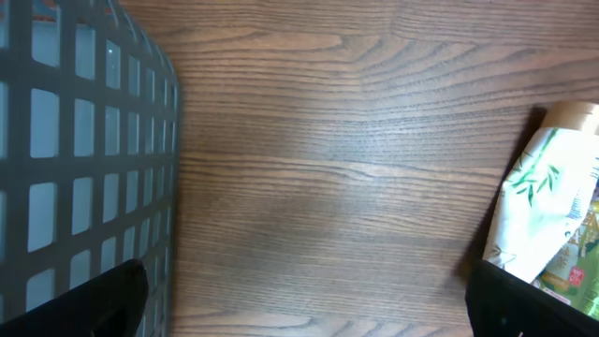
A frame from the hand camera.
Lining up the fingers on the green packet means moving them 0.239 m right and 0.132 m down.
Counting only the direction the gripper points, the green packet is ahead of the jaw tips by 0.129 m.
